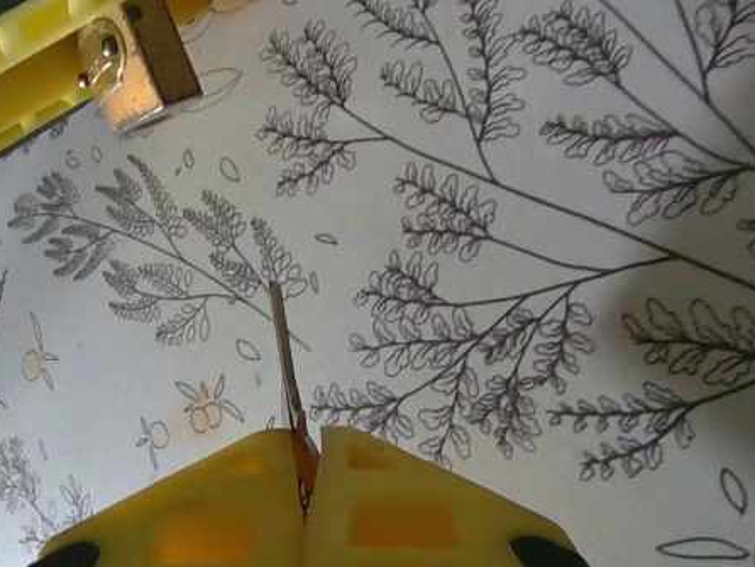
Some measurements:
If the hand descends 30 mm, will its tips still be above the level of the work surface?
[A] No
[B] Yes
[A] No
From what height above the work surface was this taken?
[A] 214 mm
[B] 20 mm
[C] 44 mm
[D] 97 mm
[D] 97 mm
